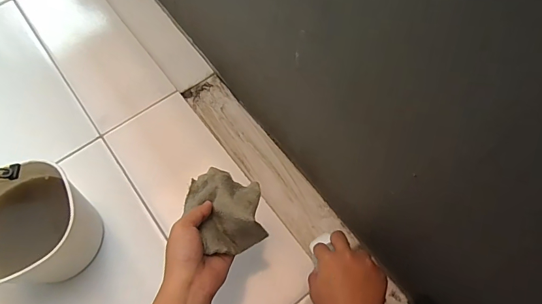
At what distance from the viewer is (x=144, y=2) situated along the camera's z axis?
76.6 centimetres

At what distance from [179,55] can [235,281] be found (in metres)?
0.421

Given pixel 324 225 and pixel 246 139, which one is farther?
pixel 246 139

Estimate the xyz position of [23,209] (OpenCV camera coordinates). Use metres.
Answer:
(-0.345, 0.081, 0.521)

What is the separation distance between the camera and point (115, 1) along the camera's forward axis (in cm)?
74.4

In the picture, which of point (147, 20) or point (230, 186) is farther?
point (147, 20)

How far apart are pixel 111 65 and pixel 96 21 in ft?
0.392

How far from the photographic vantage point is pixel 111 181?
1.959 feet

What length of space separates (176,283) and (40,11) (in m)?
0.814

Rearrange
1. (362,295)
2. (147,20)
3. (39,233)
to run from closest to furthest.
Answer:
1. (362,295)
2. (39,233)
3. (147,20)

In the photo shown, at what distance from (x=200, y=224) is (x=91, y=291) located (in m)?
0.248

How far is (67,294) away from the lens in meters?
0.532

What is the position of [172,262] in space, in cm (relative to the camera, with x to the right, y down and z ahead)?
(-9.7, 10.9, 36.6)

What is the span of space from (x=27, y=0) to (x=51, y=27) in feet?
0.245

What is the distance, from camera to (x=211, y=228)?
1.394 feet

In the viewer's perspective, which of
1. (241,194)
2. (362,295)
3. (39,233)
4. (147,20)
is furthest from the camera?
(147,20)

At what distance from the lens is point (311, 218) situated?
0.574m

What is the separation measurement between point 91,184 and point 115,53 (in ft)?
1.843

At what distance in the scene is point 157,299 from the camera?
1.166ft

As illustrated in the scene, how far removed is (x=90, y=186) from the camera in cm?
59.0

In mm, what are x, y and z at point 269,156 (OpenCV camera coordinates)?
(-3, 8, 622)

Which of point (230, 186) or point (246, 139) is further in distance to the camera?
point (246, 139)

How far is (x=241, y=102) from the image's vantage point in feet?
2.182
